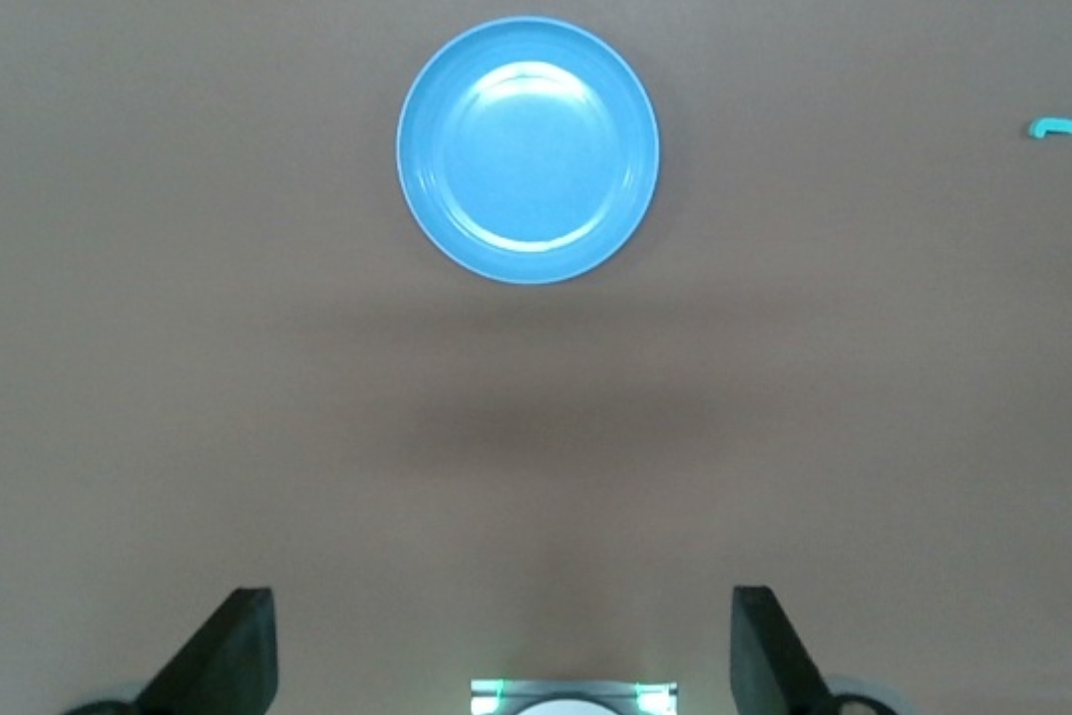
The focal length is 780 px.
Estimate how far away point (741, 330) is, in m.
0.64
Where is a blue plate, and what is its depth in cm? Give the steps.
Location: (530, 136)
Endpoints: (528, 16), (528, 282)
Size in pixels = 282 − 16 = 266 px
Real size ≈ 19.8 cm
Depth = focal length × real size / size in pixels = 780 × 19.8 / 266 = 58.1 cm
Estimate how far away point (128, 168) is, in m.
0.61
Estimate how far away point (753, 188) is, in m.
0.61
